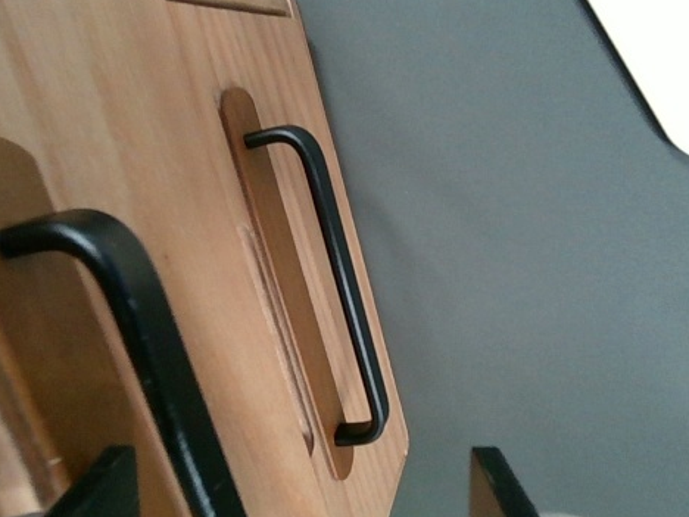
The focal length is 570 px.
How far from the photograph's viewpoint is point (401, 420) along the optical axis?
44.2 centimetres

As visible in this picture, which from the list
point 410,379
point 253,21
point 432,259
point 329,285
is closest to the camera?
point 253,21

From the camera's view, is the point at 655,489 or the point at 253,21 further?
the point at 655,489

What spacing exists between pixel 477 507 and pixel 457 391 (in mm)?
309

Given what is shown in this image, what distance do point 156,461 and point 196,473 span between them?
3.6 centimetres

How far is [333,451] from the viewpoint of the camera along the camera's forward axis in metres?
0.298

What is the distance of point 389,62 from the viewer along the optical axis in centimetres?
36.4

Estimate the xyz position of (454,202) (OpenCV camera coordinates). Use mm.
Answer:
(73, -38, 383)

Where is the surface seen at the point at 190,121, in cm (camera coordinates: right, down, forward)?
(-6.0, -5.3, 22.0)

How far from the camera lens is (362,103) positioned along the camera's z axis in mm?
378

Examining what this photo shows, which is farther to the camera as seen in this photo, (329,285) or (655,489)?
(655,489)

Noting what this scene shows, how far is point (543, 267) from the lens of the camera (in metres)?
0.380

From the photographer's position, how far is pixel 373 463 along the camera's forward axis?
0.357 meters

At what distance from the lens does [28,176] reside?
0.453ft

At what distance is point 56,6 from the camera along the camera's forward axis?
16.1 cm

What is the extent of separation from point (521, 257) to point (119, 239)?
309mm

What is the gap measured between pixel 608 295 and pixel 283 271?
0.743 ft

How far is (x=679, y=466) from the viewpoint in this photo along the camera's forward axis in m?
0.397

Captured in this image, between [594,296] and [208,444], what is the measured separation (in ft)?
1.034

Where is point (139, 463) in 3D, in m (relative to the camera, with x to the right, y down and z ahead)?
(-0.055, 0.055, 0.150)

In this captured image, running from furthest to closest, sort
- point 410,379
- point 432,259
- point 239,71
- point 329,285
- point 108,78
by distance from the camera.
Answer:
point 410,379 → point 432,259 → point 329,285 → point 239,71 → point 108,78

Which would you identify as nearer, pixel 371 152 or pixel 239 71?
pixel 239 71

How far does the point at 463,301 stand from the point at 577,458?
0.147 metres
